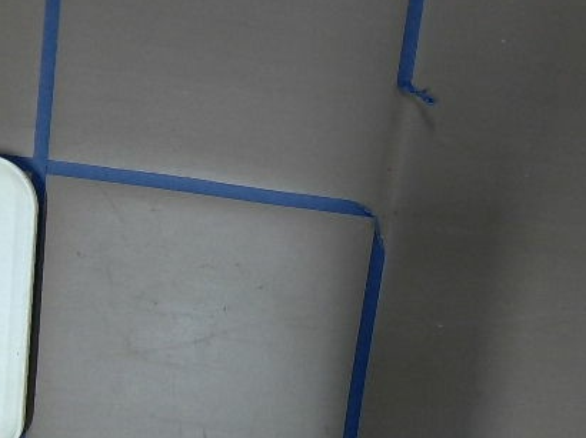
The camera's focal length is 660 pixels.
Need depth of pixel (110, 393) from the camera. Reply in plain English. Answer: Its depth is about 48.0 centimeters.
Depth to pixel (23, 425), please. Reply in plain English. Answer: About 47.8 centimeters from the camera.
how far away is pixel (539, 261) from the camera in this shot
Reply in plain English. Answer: Depth: 45.5 centimeters.
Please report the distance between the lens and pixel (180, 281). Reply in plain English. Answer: I'd estimate 47.0 centimeters.
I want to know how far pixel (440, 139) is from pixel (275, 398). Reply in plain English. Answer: Estimated: 21.8 centimeters.
